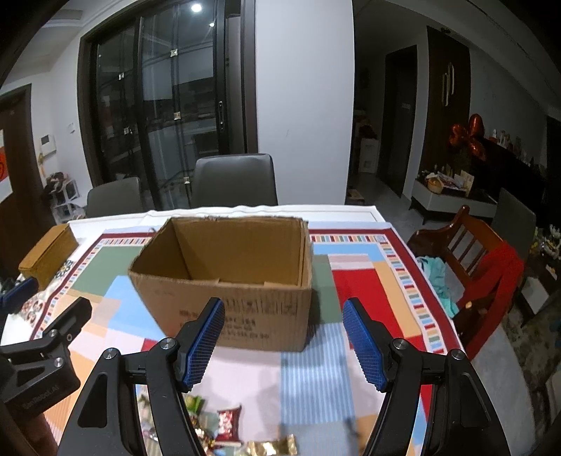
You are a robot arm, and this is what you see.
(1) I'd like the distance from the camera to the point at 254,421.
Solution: It's roughly 20.8 cm from the lens.
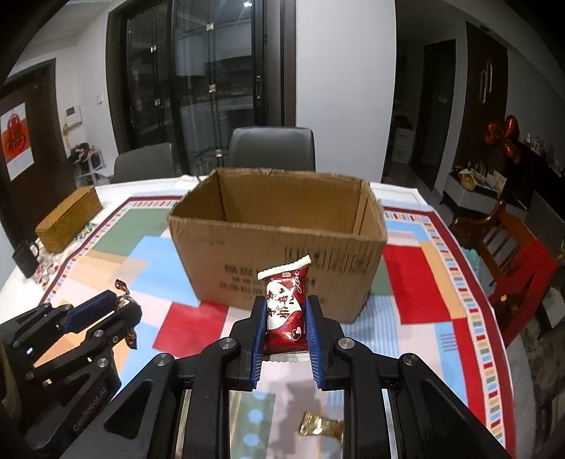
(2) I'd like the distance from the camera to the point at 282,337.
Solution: It's roughly 10.3 cm from the lens.
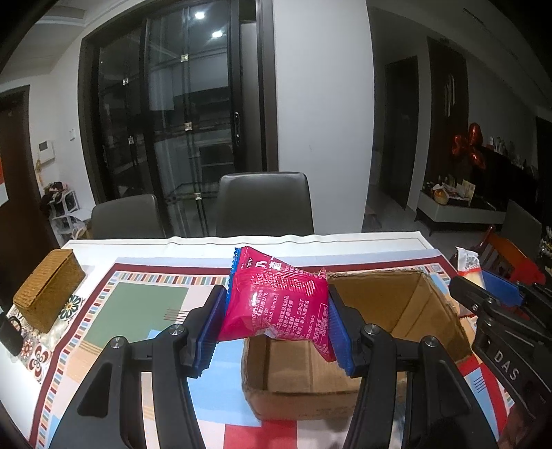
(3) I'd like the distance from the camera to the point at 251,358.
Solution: It's roughly 17.0 cm from the lens.
